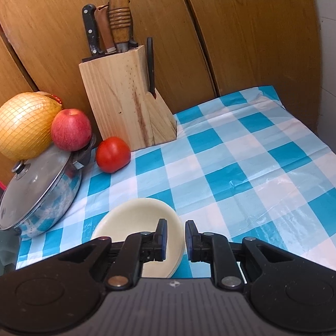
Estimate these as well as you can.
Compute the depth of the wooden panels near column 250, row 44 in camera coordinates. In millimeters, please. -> The wooden panels near column 250, row 44 sits about 353 millimeters away.
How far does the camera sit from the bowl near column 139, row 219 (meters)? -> Its depth is about 0.225 meters.
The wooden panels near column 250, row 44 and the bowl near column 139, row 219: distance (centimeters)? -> Roughly 43.9 centimeters in a straight line.
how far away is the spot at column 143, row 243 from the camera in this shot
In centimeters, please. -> The depth is 9.3 centimeters.
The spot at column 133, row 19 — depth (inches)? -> Roughly 11.8 inches from the viewpoint.
